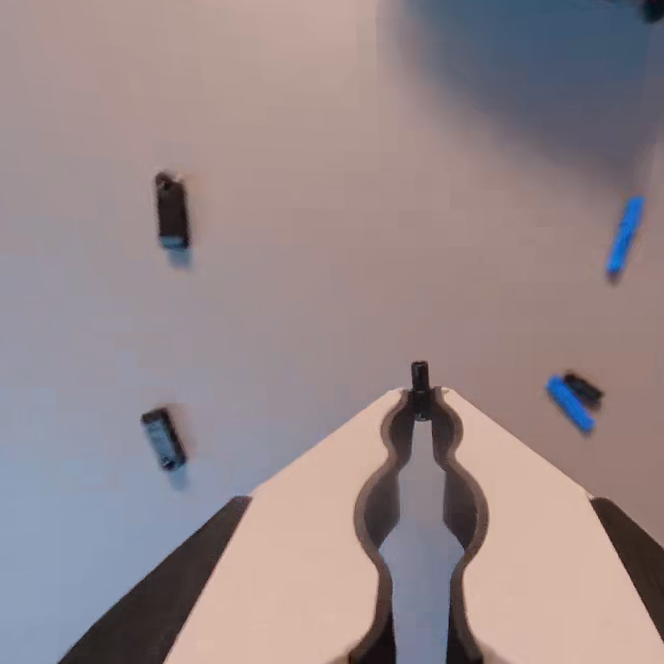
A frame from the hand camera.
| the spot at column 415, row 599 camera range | 20.8 cm |
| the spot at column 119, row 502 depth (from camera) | 22.4 cm |
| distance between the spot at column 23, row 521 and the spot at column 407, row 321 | 16.8 cm |
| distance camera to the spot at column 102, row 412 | 22.3 cm |
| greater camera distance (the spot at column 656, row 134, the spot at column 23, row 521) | the spot at column 23, row 521 |
